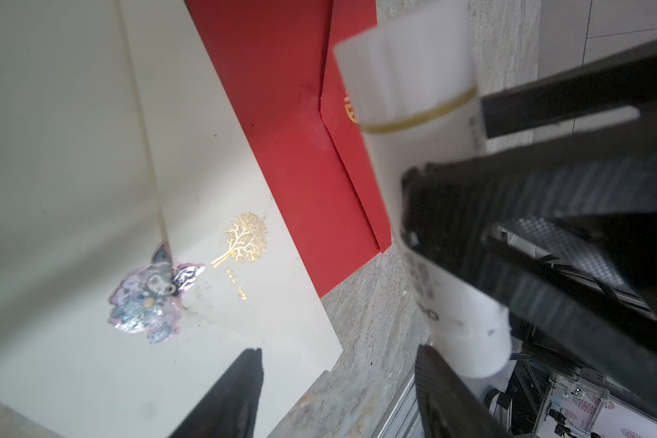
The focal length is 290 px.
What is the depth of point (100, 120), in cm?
9.5
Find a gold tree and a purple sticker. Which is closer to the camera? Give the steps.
Gold tree: at (247, 232), depth ≈ 13.9 cm
Purple sticker: at (147, 296), depth ≈ 11.5 cm
Compare the depths: 11.5 < 13.9
Closer: purple sticker
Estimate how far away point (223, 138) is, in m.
0.123
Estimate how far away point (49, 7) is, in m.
0.083
